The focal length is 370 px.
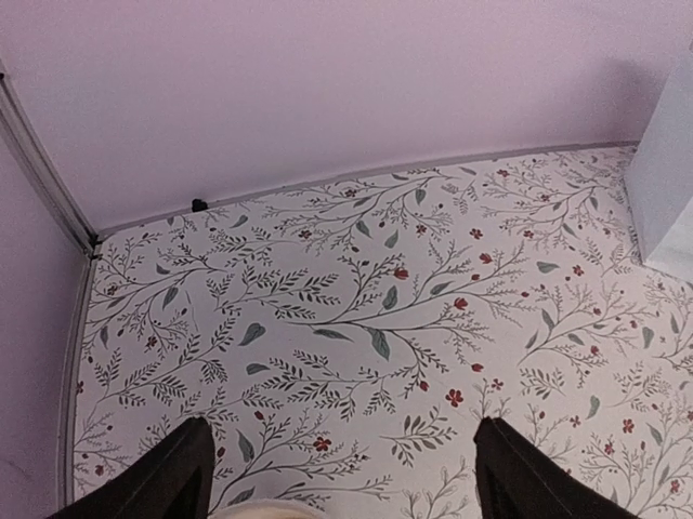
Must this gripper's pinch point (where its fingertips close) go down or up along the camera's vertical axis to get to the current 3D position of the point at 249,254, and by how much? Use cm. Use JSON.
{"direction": "up", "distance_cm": 5.1}

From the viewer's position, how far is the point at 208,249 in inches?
17.44

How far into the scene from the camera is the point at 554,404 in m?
0.30

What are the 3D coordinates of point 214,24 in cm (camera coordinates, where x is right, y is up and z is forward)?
(-14.2, 25.4, 33.6)

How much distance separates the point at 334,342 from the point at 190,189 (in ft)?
1.01

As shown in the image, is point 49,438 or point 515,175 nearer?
point 49,438

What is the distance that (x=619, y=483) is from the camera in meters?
0.24

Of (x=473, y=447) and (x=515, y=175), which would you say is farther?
(x=515, y=175)

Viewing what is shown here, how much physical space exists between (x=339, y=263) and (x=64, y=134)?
39.8 cm

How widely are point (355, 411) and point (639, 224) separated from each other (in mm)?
482

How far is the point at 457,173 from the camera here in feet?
1.70

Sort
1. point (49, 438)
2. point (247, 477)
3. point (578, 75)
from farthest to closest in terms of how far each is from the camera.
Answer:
point (578, 75), point (49, 438), point (247, 477)

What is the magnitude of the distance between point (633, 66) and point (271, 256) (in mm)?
720

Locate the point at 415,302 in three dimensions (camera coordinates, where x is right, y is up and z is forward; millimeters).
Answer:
(76, -51, 384)

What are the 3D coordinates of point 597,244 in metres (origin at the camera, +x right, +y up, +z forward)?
(0.347, 0.013, 0.424)

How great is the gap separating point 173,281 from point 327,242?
7.61 inches

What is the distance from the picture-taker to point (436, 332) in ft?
1.18

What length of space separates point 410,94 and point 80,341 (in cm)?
53.4

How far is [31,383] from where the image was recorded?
0.30 meters

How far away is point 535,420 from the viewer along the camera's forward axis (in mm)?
293

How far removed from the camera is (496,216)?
0.46m

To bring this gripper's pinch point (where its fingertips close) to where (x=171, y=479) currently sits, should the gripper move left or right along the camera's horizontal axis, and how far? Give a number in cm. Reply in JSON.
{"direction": "left", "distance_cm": 4.0}

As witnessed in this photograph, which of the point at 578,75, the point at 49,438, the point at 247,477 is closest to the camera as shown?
the point at 247,477

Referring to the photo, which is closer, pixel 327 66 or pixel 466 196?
pixel 327 66

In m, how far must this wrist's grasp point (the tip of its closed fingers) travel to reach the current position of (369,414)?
0.24

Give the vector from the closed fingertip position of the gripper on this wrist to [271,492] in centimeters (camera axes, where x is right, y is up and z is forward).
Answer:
(-6.2, -15.2, 17.3)

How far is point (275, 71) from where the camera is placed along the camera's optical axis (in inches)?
15.73
